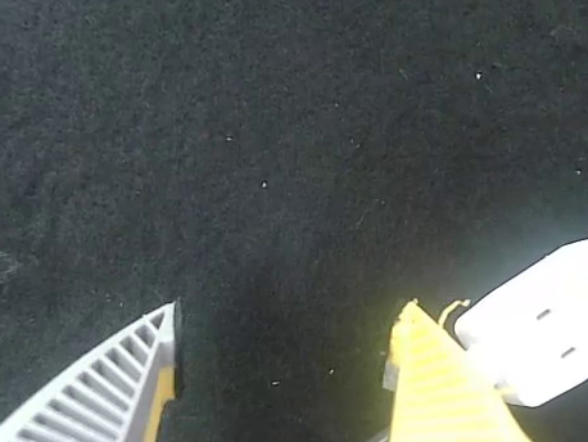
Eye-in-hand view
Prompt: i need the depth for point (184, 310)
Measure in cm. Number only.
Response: 16.2

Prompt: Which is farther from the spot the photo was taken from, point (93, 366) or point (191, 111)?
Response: point (191, 111)

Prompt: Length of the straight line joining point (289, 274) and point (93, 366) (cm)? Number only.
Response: 7.7

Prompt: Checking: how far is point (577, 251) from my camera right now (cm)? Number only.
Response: 17.4

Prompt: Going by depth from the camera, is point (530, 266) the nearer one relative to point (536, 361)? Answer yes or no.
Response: no

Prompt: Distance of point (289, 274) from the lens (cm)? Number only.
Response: 17.1

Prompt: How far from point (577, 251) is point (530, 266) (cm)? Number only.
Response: 1.7

